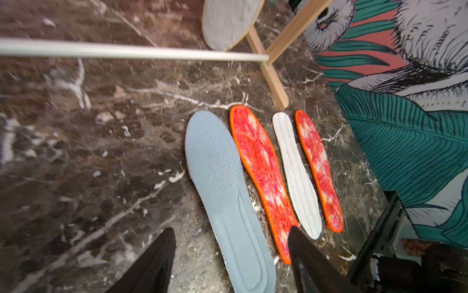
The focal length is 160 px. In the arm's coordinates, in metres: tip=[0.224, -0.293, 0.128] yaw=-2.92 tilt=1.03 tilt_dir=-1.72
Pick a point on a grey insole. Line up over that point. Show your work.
Grey insole: pixel (212, 154)
Going straight down, the gripper lands at: (177, 231)
Error right in the picture ≈ 0.034 m
Error up in the picture ≈ 0.091 m
Picture right, in the arm's axes = (cos(yaw), sin(yaw)) = (cos(-2.92), sin(-2.92)) = (-0.976, -0.220)
Picture up, in the arm's axes = (-sin(yaw), cos(yaw)) = (0.220, -0.976)
Move = error right × picture right + error up × picture up = 0.034 × (-0.976, -0.220) + 0.091 × (0.220, -0.976) = (-0.013, -0.096) m
Goal = tip + move = (0.224, -0.293) + (-0.013, -0.096) = (0.211, -0.389) m
Distance to move = √((-0.013)² + (-0.096)²) = 0.097 m
Already lined up (within 0.02 m)? 0.097 ≥ 0.02, so no
